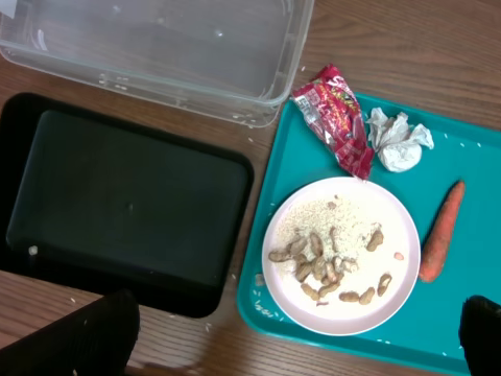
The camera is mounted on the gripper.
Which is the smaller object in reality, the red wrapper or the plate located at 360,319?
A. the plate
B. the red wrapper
B. the red wrapper

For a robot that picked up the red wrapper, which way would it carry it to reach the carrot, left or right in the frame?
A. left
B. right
B. right

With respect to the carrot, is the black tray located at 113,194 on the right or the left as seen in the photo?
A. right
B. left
B. left

